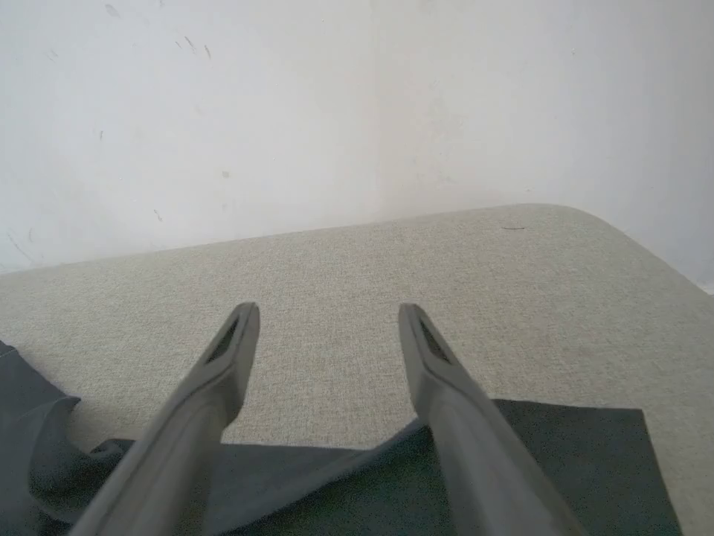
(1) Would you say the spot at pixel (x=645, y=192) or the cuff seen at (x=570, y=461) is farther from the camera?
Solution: the spot at pixel (x=645, y=192)
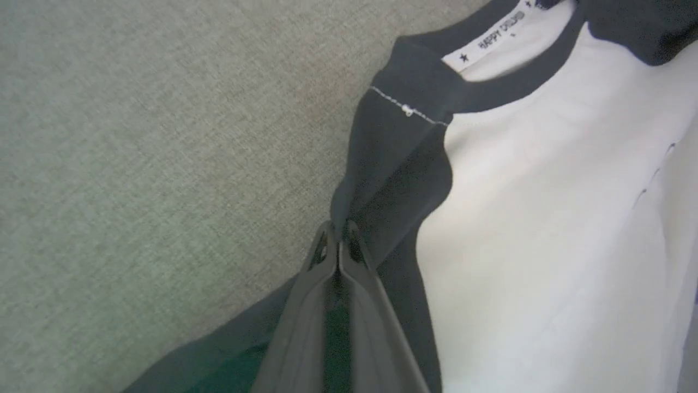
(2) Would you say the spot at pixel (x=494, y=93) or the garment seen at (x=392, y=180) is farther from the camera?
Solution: the spot at pixel (x=494, y=93)
